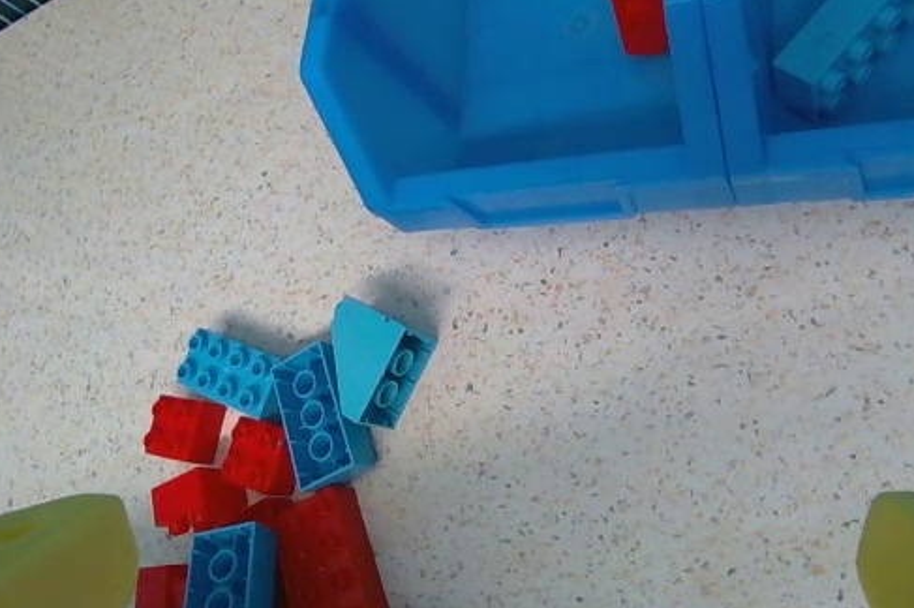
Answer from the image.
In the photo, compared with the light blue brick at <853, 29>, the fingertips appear lower.
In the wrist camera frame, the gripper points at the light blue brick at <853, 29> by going up.
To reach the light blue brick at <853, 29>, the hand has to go right.
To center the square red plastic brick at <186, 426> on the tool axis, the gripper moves 15.6 centimetres left and 17.4 centimetres down.
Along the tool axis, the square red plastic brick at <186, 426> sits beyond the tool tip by 23.2 centimetres.
